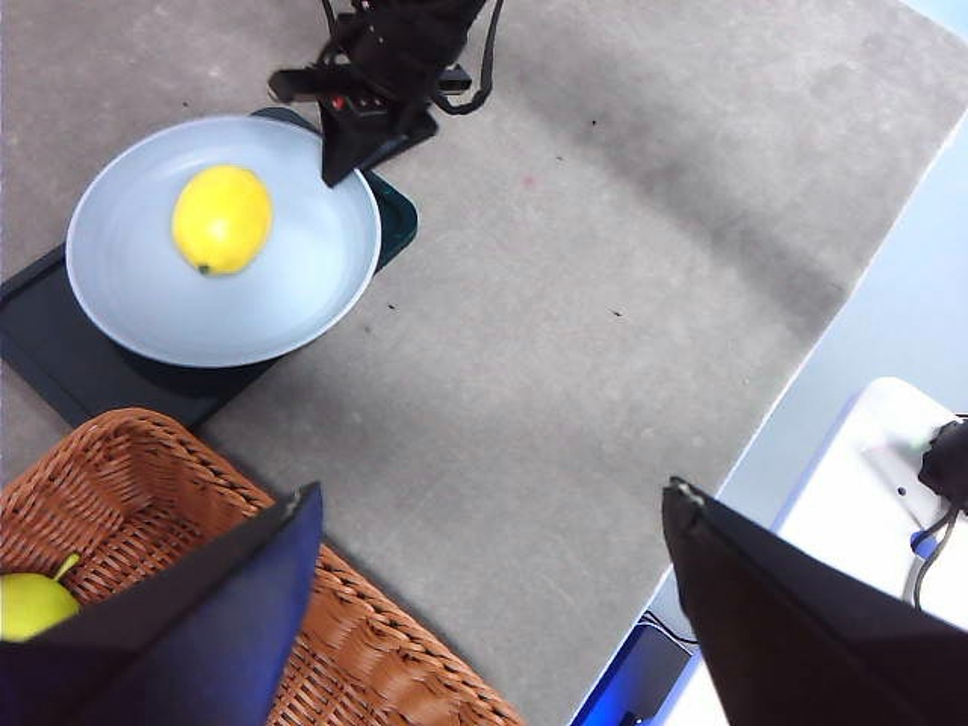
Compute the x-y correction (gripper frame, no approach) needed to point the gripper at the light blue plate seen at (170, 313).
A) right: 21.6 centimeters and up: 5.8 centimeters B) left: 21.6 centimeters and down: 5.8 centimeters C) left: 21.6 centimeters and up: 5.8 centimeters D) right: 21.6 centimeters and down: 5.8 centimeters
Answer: B)
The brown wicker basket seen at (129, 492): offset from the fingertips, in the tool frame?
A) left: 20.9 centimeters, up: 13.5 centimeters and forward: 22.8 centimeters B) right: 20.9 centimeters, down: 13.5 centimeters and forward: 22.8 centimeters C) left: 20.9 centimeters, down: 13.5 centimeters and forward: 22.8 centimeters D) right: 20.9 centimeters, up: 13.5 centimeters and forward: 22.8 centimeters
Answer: C)
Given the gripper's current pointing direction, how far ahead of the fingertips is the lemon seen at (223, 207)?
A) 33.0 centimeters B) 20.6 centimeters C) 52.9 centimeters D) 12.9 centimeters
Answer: A)
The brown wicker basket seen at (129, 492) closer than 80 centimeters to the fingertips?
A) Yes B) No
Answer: A)
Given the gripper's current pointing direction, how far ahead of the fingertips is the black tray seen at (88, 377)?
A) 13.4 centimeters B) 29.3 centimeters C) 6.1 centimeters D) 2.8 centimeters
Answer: B)
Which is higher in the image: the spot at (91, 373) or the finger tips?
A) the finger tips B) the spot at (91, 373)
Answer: B)
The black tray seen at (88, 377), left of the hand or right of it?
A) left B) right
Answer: A)
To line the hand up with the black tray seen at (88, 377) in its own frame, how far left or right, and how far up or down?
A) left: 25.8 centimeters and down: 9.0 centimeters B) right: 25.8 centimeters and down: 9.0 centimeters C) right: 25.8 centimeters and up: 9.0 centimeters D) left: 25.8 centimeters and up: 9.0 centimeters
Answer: A)
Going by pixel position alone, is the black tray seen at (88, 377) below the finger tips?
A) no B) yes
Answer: A)
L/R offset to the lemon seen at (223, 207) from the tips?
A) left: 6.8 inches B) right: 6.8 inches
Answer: A)
